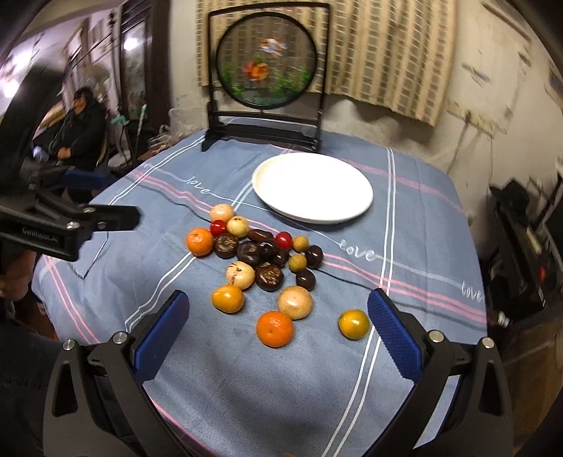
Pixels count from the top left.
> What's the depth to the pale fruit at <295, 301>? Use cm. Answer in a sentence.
The pale fruit at <295, 301> has a depth from the camera of 26.1 centimetres.
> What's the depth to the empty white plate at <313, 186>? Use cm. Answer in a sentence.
The empty white plate at <313, 186> has a depth from the camera of 47.7 centimetres.
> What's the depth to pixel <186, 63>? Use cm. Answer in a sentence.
Pixel <186, 63> has a depth from the camera of 112.5 centimetres.
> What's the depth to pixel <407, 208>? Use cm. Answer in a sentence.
Pixel <407, 208> has a depth from the camera of 42.2 centimetres.
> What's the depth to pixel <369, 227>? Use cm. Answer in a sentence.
Pixel <369, 227> has a depth from the camera of 38.9 centimetres.
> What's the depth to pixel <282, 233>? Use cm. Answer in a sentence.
Pixel <282, 233> has a depth from the camera of 34.9 centimetres.
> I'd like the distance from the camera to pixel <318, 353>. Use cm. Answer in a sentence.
The camera's distance to pixel <318, 353> comes out to 23.3 centimetres.
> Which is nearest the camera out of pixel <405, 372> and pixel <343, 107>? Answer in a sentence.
When pixel <405, 372> and pixel <343, 107> are compared by distance to the camera, the closer is pixel <405, 372>.
